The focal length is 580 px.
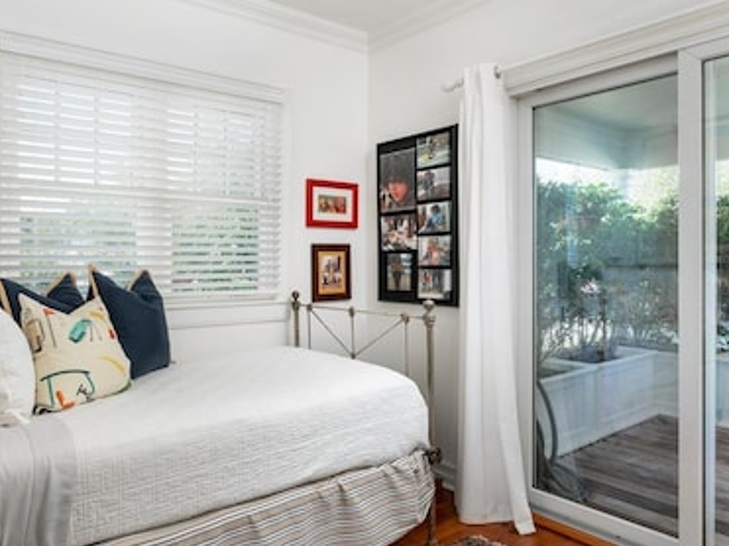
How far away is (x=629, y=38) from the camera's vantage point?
7.97 feet

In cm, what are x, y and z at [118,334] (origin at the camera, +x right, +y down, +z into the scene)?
(-103, 26, 230)

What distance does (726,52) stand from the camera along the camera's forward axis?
2242 millimetres

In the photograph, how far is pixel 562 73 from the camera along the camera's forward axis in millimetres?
2650

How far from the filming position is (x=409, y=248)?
3.35 m

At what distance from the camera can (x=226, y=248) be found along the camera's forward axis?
9.85ft

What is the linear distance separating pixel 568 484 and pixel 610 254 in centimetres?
109

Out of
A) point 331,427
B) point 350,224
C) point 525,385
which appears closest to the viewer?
point 331,427

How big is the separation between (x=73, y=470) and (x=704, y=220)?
2.34 metres

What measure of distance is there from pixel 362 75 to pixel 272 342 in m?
1.75

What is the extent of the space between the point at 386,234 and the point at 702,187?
163 cm

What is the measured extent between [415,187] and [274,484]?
1.91 meters

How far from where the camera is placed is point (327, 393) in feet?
7.16

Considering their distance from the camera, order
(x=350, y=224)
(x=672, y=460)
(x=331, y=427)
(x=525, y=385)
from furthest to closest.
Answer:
(x=350, y=224) > (x=525, y=385) > (x=672, y=460) > (x=331, y=427)

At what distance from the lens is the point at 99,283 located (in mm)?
2328

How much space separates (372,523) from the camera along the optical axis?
87.7 inches

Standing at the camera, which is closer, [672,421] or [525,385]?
[672,421]

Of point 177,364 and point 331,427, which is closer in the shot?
point 331,427

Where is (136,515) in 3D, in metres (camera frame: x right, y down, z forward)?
(-0.67, 0.70, 1.62)

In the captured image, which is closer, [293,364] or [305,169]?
[293,364]

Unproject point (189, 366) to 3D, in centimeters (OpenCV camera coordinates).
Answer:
(-80, 42, 253)

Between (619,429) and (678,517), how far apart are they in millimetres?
385

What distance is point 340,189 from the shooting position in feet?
11.4
